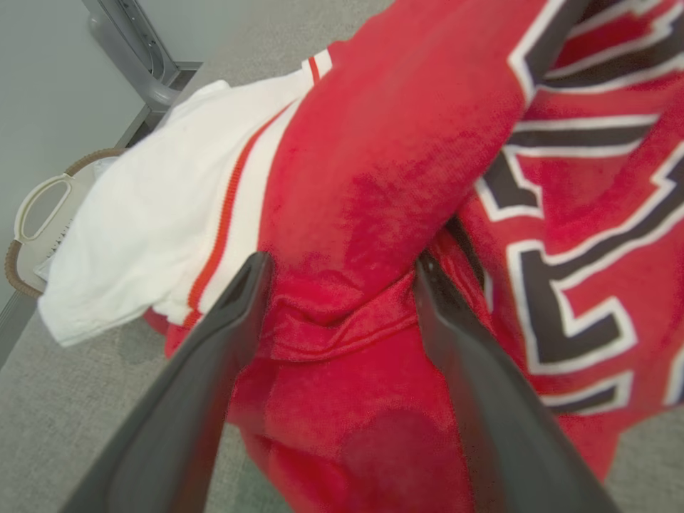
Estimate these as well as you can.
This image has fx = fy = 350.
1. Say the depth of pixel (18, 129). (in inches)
~16.5 inches
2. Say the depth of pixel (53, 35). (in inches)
~17.0 inches
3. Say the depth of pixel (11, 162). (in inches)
~16.5 inches
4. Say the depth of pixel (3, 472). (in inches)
~5.2 inches
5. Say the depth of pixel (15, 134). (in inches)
~16.4 inches
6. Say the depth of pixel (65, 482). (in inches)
~4.9 inches
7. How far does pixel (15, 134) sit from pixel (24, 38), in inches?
~4.8 inches
